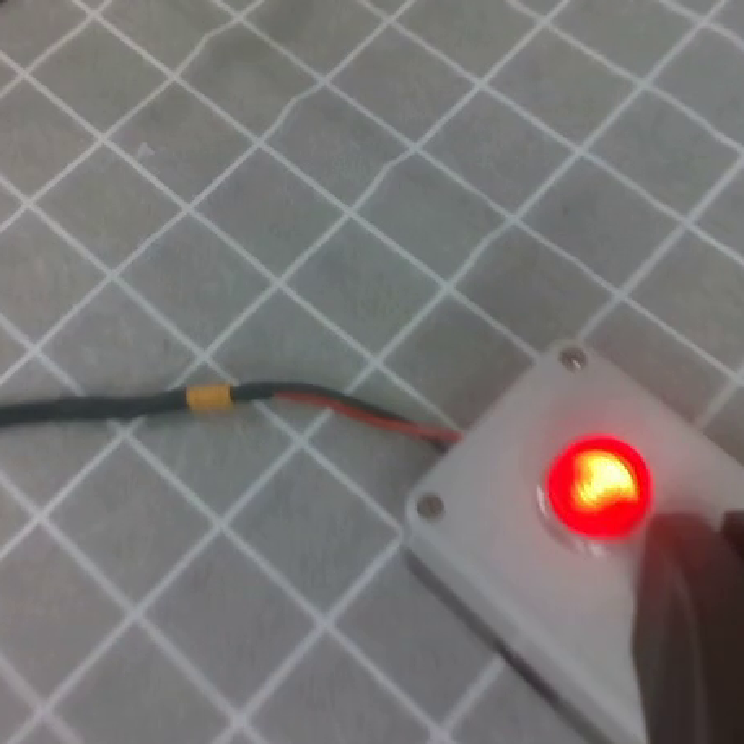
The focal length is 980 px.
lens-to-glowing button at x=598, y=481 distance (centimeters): 26
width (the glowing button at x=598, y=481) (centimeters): 3
